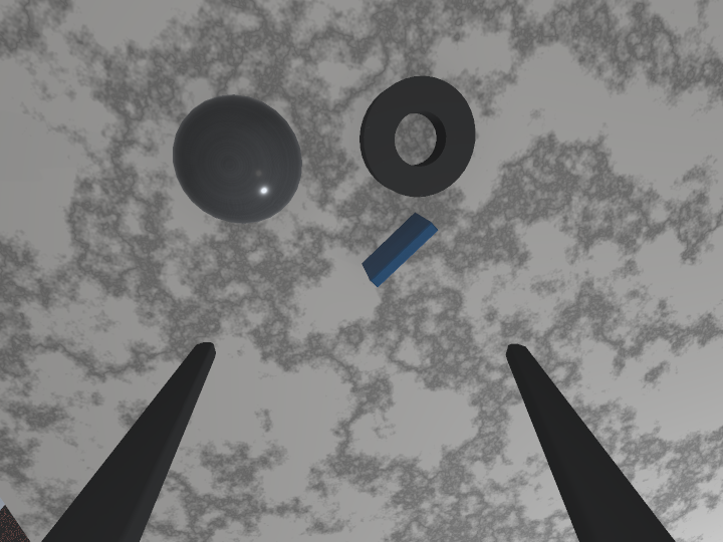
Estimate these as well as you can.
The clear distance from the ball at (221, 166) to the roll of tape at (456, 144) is 39 mm.
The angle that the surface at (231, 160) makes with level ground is 6 deg.
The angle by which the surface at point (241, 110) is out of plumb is 41 deg.
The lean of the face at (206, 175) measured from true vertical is 67 deg.
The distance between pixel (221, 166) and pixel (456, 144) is 140 mm.
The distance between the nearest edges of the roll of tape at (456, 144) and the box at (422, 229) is 13 mm.
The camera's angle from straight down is 19 deg.
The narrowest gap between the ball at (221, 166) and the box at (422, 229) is 67 mm.
